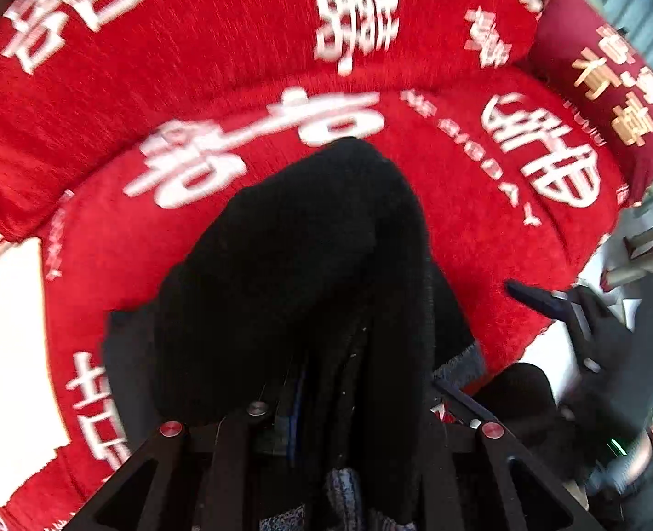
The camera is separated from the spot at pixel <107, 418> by 19.4 cm.
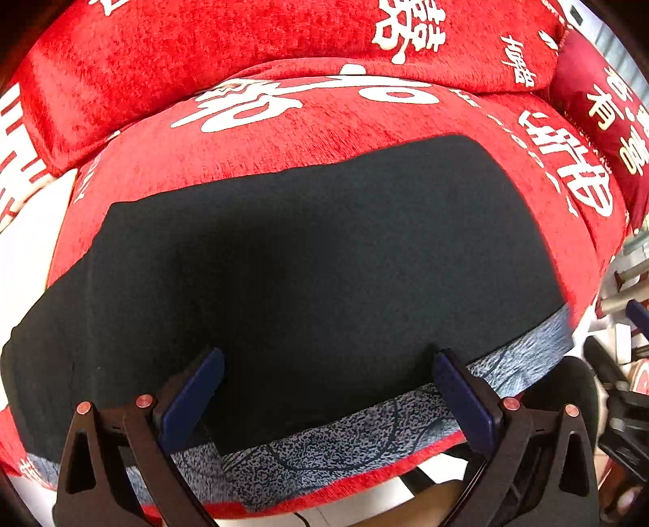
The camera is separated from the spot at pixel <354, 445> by 9.7 cm.
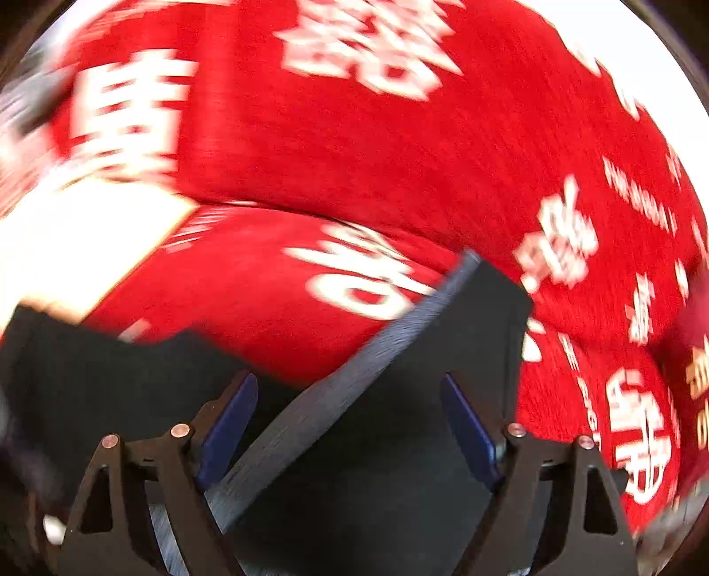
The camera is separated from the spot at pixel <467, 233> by 36.5 cm.
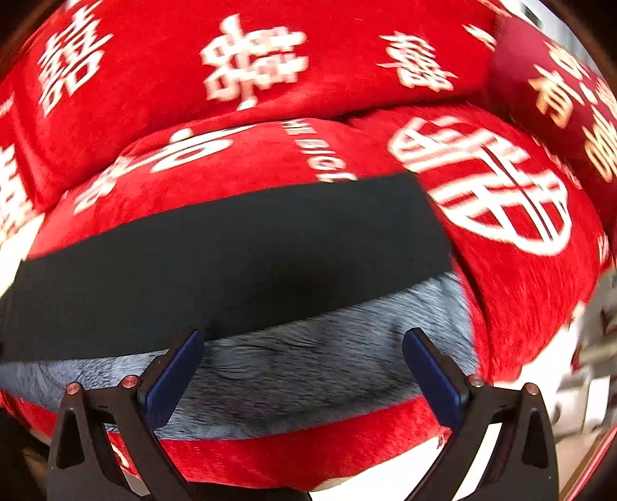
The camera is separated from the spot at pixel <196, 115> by 34.6 cm.
